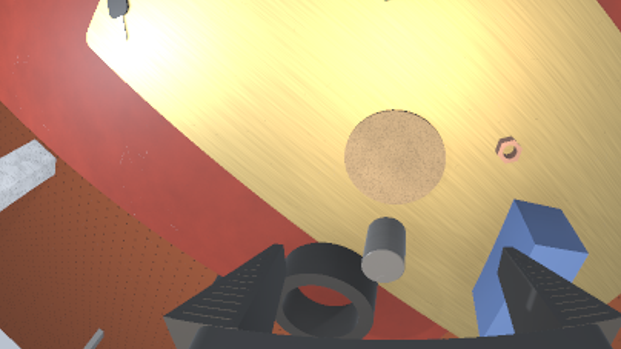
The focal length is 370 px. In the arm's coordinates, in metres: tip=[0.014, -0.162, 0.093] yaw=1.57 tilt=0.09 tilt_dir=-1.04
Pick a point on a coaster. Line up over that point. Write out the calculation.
Coaster: at (395, 157)
Where the gripper would land: (401, 139)
Error right in the image ≈ -0.005 m
Error up in the image ≈ -0.016 m
Image right, in the arm's axes = (cos(yaw), sin(yaw)) = (cos(1.57), sin(1.57)) = (0.001, 1.000)
Image up, in the arm's axes = (-sin(yaw), cos(yaw)) = (-1.000, 0.001)
Move = error right × image right + error up × image up = -0.005 × (0.001, 1.000) + (-0.016) × (-1.000, 0.001) = (0.016, -0.005) m
New position = tip + move = (0.014, -0.162) + (0.016, -0.005) = (0.030, -0.167) m
Distance to move = √(0.016² + (-0.005)²) = 0.017 m
Lined up before moving (within 0.02 m)? 0.017 < 0.02, so yes
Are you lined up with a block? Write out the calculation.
Block: at (538, 242)
Where the gripper would land: (401, 139)
Error right in the image ≈ 0.110 m
Error up in the image ≈ -0.054 m
Image right, in the arm's axes = (cos(yaw), sin(yaw)) = (cos(1.57), sin(1.57)) = (0.001, 1.000)
Image up, in the arm's axes = (-sin(yaw), cos(yaw)) = (-1.000, 0.001)
Move = error right × image right + error up × image up = 0.110 × (0.001, 1.000) + (-0.054) × (-1.000, 0.001) = (0.054, 0.110) m
New position = tip + move = (0.014, -0.162) + (0.054, 0.110) = (0.068, -0.052) m
Distance to move = √(0.054² + 0.110²) = 0.123 m
Lined up (within 0.02 m)? 0.123 ≥ 0.02, so no
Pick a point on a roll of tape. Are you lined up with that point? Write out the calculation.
Roll of tape: at (334, 274)
Where the gripper would land: (401, 139)
Error right in the image ≈ -0.053 m
Error up in the image ≈ -0.115 m
Image right, in the arm's axes = (cos(yaw), sin(yaw)) = (cos(1.57), sin(1.57)) = (0.001, 1.000)
Image up, in the arm's axes = (-sin(yaw), cos(yaw)) = (-1.000, 0.001)
Move = error right × image right + error up × image up = -0.053 × (0.001, 1.000) + (-0.115) × (-1.000, 0.001) = (0.115, -0.053) m
New position = tip + move = (0.014, -0.162) + (0.115, -0.053) = (0.129, -0.215) m
Distance to move = √(0.115² + (-0.053)²) = 0.127 m
Lined up (within 0.02 m)? 0.127 ≥ 0.02, so no
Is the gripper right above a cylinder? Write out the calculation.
Cylinder: at (385, 251)
Where the gripper would land: (401, 139)
Error right in the image ≈ -0.009 m
Error up in the image ≈ -0.079 m
Image right, in the arm's axes = (cos(yaw), sin(yaw)) = (cos(1.57), sin(1.57)) = (0.001, 1.000)
Image up, in the arm's axes = (-sin(yaw), cos(yaw)) = (-1.000, 0.001)
Move = error right × image right + error up × image up = -0.009 × (0.001, 1.000) + (-0.079) × (-1.000, 0.001) = (0.079, -0.009) m
New position = tip + move = (0.014, -0.162) + (0.079, -0.009) = (0.093, -0.171) m
Distance to move = √(0.079² + (-0.009)²) = 0.080 m
Lined up (within 0.02 m)? 0.080 ≥ 0.02, so no
